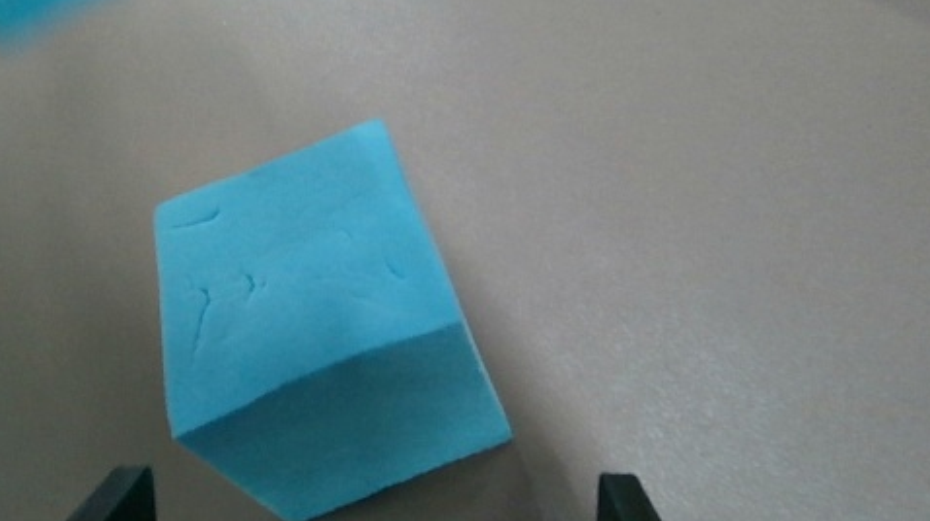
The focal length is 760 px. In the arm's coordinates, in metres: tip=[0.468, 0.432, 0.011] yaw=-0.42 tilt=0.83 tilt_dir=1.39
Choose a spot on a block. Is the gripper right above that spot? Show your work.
Block: at (325, 378)
Where the gripper would land: (408, 516)
Gap right in the picture ≈ 0.001 m
Gap up in the picture ≈ 0.007 m
Picture right, in the arm's axes = (cos(yaw), sin(yaw)) = (cos(-0.42), sin(-0.42)) = (0.913, -0.408)
Picture up, in the arm's axes = (-sin(yaw), cos(yaw)) = (0.408, 0.913)
Move = gap right × picture right + gap up × picture up = 0.001 × (0.913, -0.408) + 0.007 × (0.408, 0.913) = (0.004, 0.006) m
New position = tip + move = (0.468, 0.432) + (0.004, 0.006) = (0.472, 0.438) m
Distance to move = √(0.004² + 0.006²) = 0.007 m
Lined up (within 0.02 m)? 0.007 < 0.02, so yes
